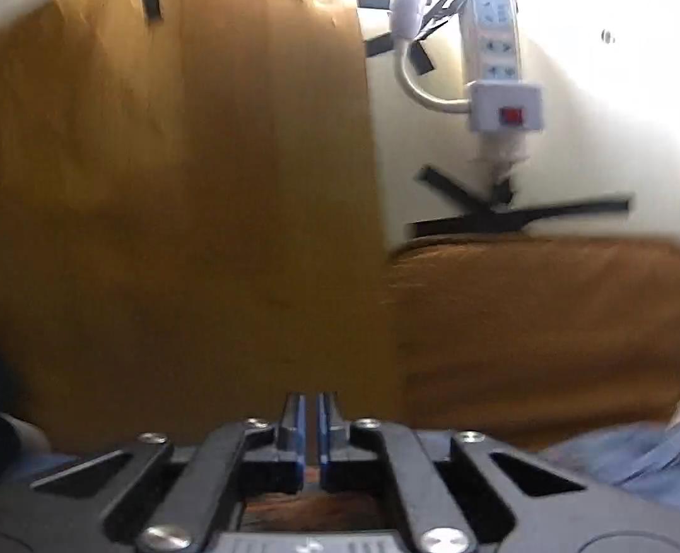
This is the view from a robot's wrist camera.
Give me the range from the camera to the point at [118, 343]. (in cm) Digits only. 54.6
Estimate, in the real 3D scene, the distance from the point at [337, 459] to the point at [375, 132]. (in cm) Digits only. 49.8
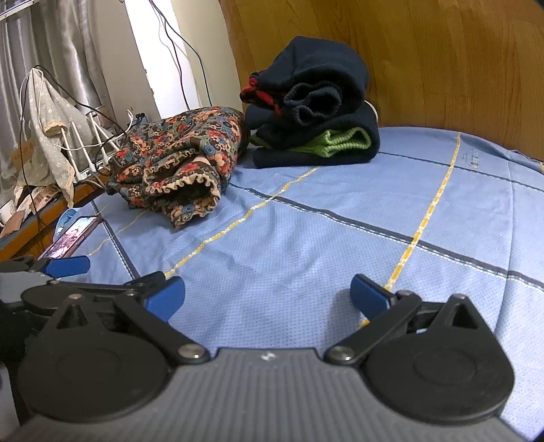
Give me the range from the camera to the point at [353, 192]. (in cm) Digits only. 23.5
Estimate, in the real 3D scene, the distance from the point at [286, 22] to the point at [339, 405]. (in cm) Digits only. 54.1
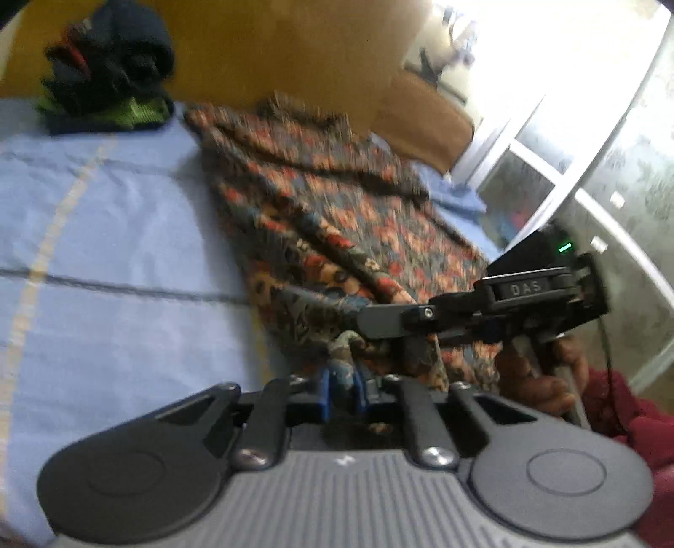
Give me the range from the camera to the point at [234, 216]. (in cm) Digits only. 23.9
Estimate, in the real 3D scene, the distance from the point at [113, 333] to the point at [220, 345]. (in cm) Digits only. 6.4
